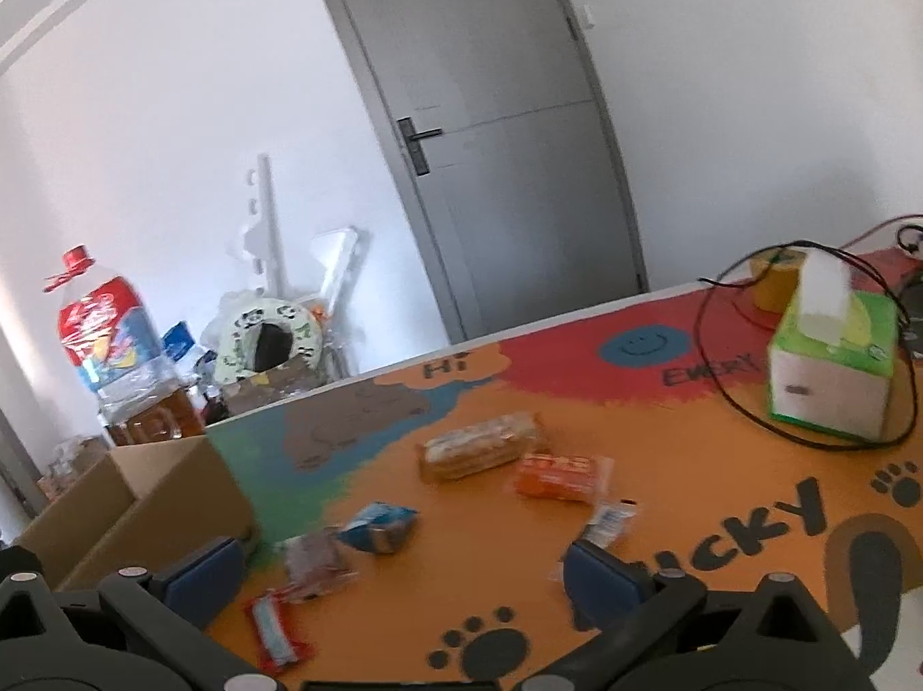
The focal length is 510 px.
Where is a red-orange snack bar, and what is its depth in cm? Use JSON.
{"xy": [576, 477], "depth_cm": 30.8}
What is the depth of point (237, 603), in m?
0.338
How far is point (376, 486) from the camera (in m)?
0.413
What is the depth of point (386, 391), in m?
0.567
